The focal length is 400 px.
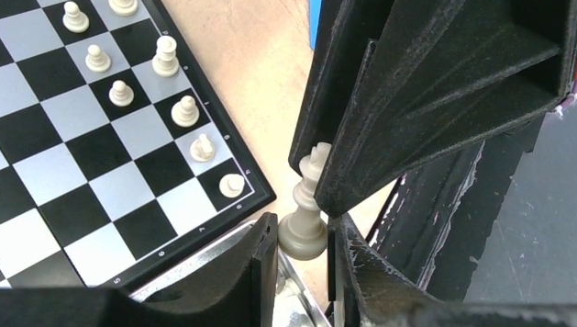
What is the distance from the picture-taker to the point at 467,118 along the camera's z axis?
11.4 cm

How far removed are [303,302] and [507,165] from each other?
0.27 meters

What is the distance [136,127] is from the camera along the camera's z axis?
0.980 feet

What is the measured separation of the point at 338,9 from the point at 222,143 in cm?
22.4

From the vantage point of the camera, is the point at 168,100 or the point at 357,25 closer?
the point at 357,25

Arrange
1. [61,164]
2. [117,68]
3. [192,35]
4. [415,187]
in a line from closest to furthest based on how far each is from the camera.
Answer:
[61,164] → [117,68] → [192,35] → [415,187]

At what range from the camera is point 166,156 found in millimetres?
301

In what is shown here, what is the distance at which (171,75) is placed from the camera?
1.029 feet

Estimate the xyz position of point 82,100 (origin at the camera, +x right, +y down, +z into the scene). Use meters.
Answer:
(-0.144, -0.044, 0.292)

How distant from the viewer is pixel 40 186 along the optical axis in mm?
275

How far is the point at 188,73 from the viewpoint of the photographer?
0.32 meters

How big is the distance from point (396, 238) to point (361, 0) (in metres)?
0.29

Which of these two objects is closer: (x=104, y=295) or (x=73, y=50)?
(x=104, y=295)

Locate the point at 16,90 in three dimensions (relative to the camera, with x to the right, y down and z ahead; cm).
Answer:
(-18.0, -4.9, 28.1)

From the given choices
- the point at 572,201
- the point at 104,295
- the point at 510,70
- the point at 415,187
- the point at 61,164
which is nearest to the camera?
the point at 104,295

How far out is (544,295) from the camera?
389 mm

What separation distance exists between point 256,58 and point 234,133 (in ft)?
0.26

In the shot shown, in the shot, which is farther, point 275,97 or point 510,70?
point 275,97

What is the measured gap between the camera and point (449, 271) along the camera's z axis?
36.2cm

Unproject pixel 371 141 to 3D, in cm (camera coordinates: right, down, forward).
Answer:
(2.3, -0.6, 10.6)

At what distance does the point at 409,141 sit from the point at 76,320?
0.320ft

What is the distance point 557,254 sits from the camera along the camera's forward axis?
1.328ft

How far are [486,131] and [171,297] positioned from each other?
95 millimetres
